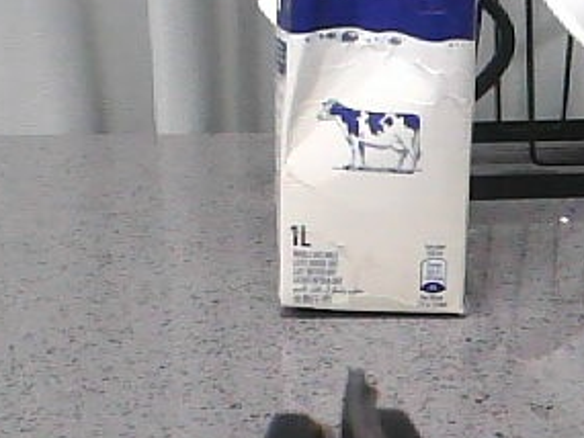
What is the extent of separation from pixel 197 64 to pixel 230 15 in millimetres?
44

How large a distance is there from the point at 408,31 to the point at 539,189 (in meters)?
0.22

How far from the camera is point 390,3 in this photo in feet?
1.20

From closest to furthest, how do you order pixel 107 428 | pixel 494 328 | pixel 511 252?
pixel 107 428, pixel 494 328, pixel 511 252

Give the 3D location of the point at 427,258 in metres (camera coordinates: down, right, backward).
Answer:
(0.016, 0.053, -0.393)

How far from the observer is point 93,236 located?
0.51 m

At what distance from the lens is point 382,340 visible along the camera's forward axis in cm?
38.5

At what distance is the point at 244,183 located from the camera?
59.8 centimetres

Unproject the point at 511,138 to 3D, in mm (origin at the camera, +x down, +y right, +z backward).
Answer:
(-53, 144, -662)

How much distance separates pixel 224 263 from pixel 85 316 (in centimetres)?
7.7

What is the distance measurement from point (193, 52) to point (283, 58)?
340mm

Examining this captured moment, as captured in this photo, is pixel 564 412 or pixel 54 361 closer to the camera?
pixel 564 412

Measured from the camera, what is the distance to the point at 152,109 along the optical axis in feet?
2.42

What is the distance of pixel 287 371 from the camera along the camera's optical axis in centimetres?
36.3

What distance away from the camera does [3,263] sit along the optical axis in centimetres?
47.6

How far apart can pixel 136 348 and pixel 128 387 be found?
30mm

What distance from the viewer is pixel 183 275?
1.497 feet

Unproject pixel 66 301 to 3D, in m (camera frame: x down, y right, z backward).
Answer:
(0.035, -0.095, -0.431)

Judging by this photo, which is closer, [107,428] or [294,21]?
[107,428]

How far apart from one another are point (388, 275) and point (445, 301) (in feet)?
0.09

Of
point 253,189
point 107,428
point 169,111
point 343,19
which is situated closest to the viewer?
point 107,428

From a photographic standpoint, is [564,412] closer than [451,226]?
Yes

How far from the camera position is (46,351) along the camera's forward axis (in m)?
0.39
